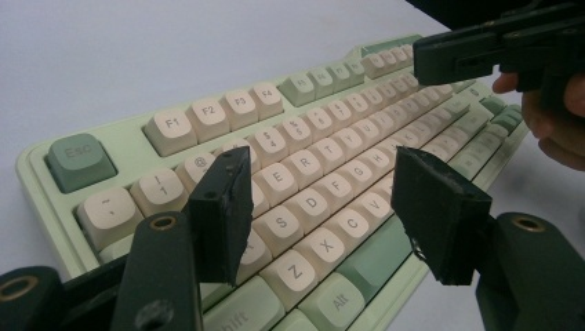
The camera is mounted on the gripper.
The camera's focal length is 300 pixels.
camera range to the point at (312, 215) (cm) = 13
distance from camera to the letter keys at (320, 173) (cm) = 15
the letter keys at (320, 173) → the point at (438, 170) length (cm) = 8
